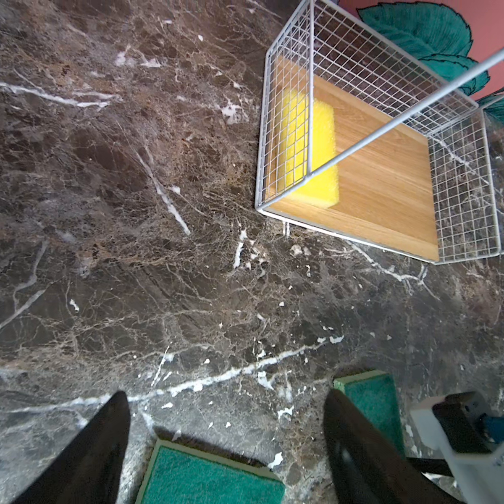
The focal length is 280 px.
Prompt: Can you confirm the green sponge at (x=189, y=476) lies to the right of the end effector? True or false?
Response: False

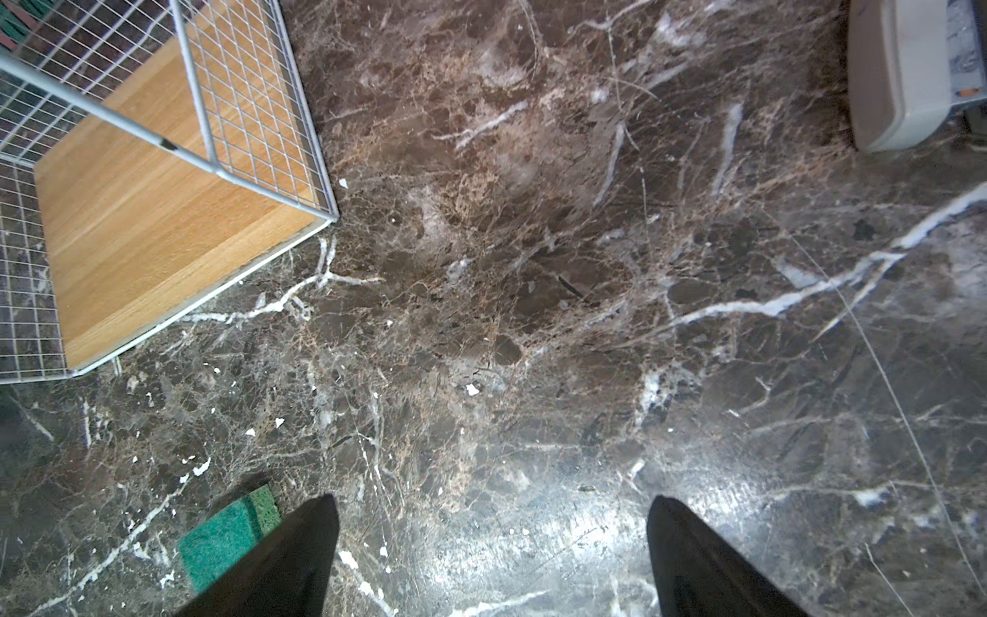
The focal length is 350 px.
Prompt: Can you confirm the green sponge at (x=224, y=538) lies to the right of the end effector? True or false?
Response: False

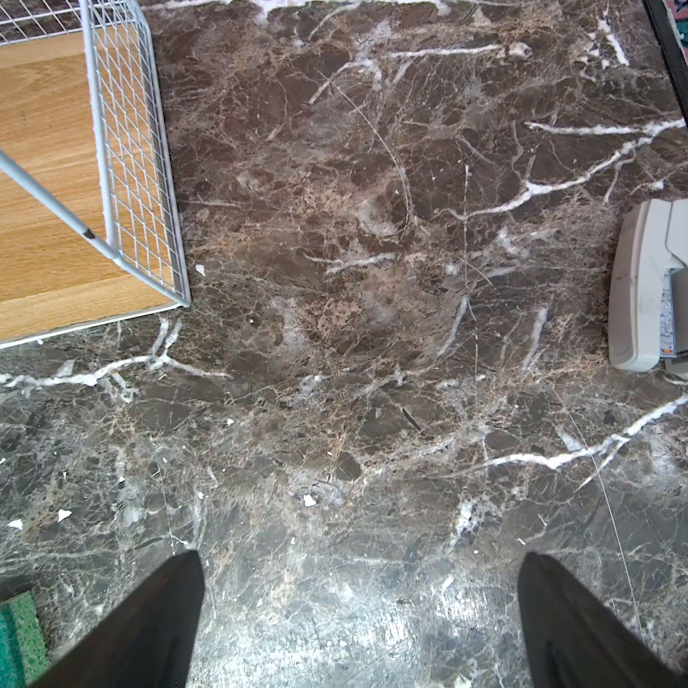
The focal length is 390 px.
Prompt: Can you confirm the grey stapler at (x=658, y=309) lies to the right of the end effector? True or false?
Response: True

